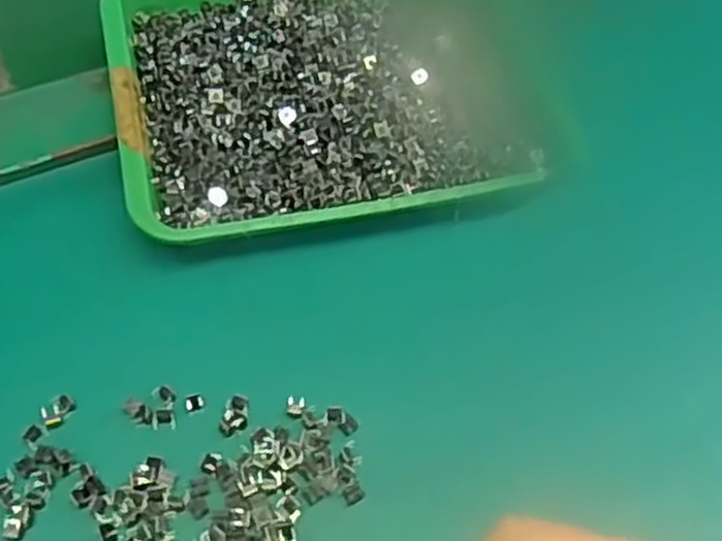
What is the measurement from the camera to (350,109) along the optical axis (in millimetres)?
380

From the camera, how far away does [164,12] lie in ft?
1.396

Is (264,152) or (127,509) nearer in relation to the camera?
(127,509)

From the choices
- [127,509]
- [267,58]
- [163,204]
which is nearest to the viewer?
[127,509]

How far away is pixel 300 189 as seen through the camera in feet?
1.193

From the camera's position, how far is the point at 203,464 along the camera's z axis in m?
0.303

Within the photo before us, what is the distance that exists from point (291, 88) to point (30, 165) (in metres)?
0.129

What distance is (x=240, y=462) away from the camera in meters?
0.305

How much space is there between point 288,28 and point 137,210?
0.130m

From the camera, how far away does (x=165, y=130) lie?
380 millimetres

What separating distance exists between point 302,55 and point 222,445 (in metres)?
0.196

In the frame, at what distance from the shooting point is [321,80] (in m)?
0.392

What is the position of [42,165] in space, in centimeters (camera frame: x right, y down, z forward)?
(-15.1, -5.0, 38.0)

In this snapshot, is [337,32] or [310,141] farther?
[337,32]

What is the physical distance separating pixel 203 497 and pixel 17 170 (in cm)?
18.5

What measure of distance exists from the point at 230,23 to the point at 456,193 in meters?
0.148

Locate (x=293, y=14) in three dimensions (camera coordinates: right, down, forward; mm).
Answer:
(-35, -131, 413)

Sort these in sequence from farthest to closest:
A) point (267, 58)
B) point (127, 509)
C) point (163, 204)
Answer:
point (267, 58) > point (163, 204) > point (127, 509)

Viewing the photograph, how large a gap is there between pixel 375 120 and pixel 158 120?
104mm

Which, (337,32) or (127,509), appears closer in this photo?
(127,509)

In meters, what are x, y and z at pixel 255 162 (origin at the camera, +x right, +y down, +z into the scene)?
(-0.048, -0.050, 0.370)

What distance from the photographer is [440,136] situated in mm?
383

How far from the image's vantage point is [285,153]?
372 millimetres
